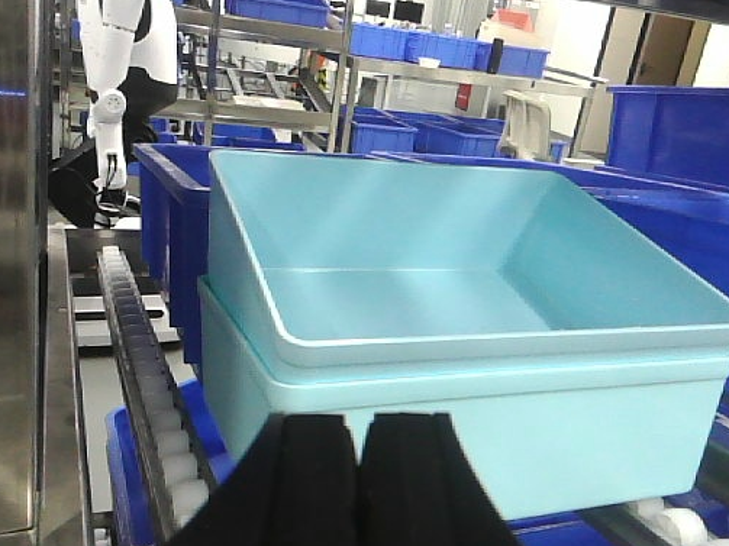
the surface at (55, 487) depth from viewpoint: 37.9 cm.
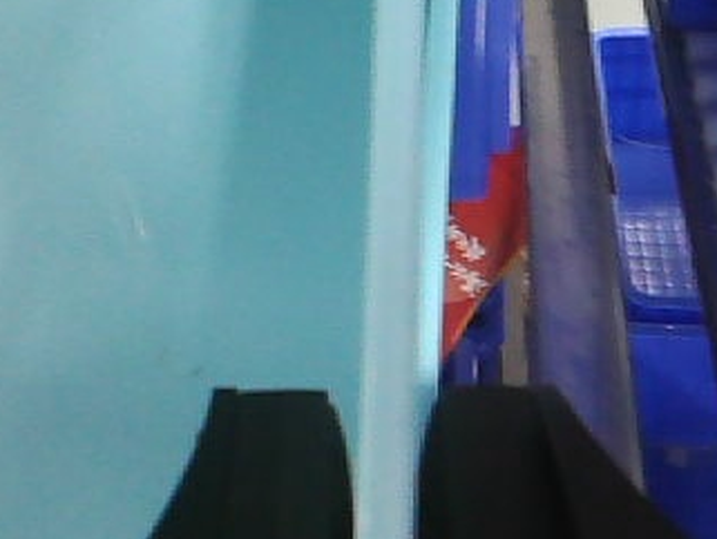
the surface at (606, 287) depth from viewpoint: 47.3 cm.
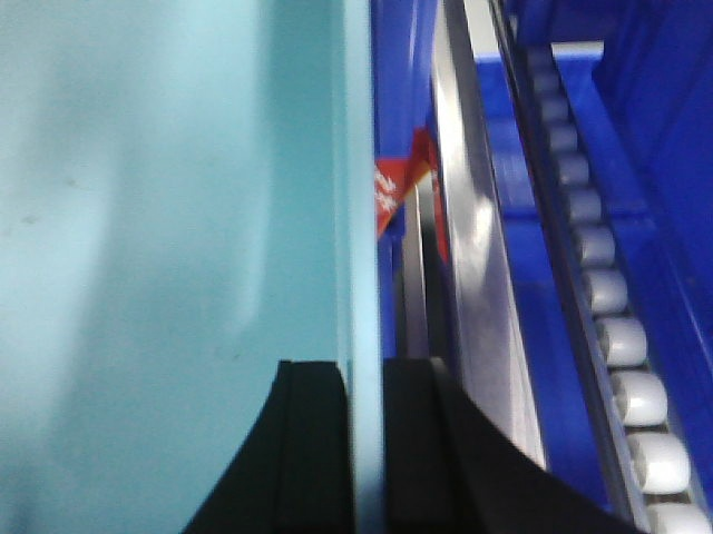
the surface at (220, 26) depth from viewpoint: 22.6 cm.
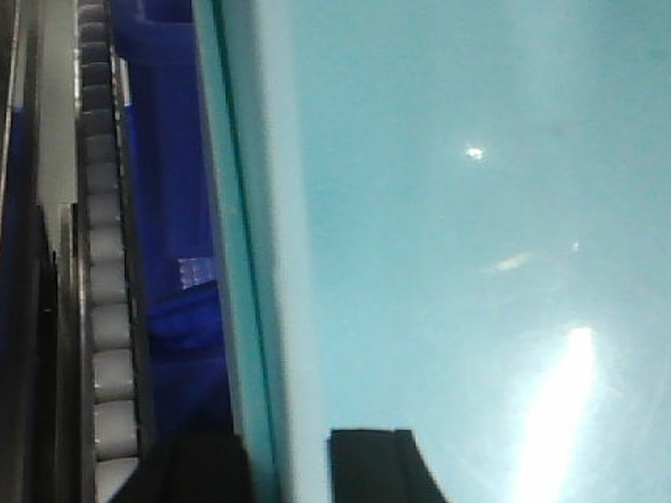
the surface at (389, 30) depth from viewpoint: 21.9 cm.
